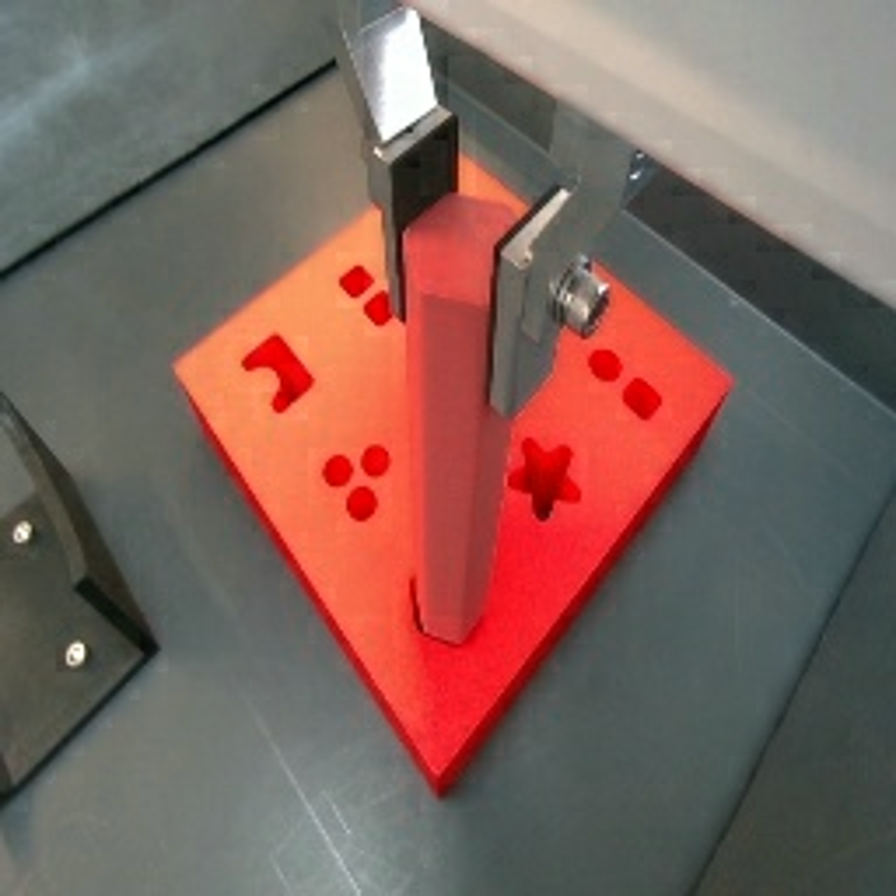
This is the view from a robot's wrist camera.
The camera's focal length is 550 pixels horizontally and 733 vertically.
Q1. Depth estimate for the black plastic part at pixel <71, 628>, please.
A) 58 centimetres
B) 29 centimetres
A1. B

